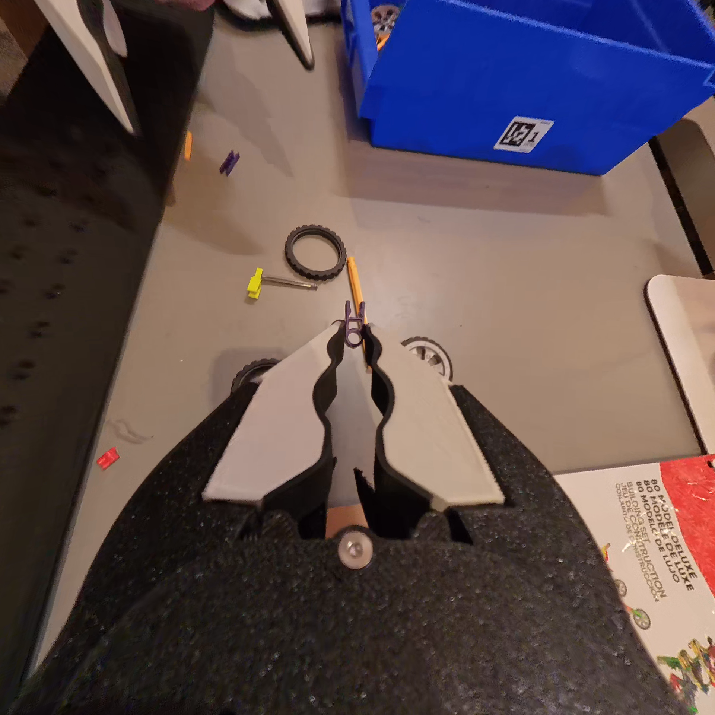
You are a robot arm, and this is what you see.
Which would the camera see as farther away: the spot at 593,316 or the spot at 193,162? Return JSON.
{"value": "spot at 593,316"}
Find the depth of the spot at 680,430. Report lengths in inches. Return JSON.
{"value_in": 9.6}
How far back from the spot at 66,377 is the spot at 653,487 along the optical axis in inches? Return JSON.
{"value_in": 2.6}
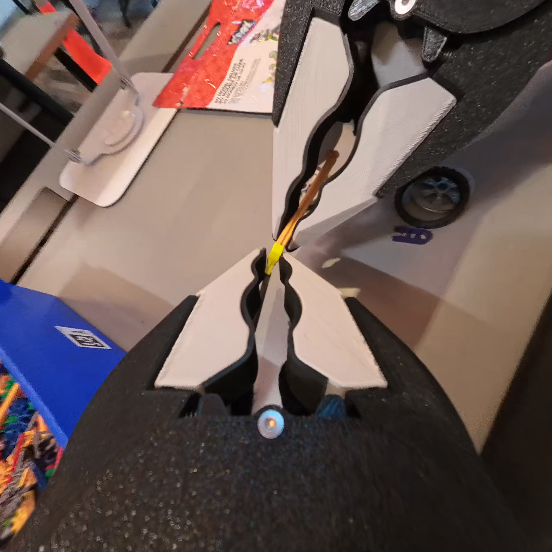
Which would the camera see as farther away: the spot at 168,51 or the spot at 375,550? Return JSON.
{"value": "spot at 168,51"}
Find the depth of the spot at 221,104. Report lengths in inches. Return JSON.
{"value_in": 11.3}
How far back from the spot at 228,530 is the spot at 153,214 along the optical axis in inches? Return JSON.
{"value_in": 9.4}
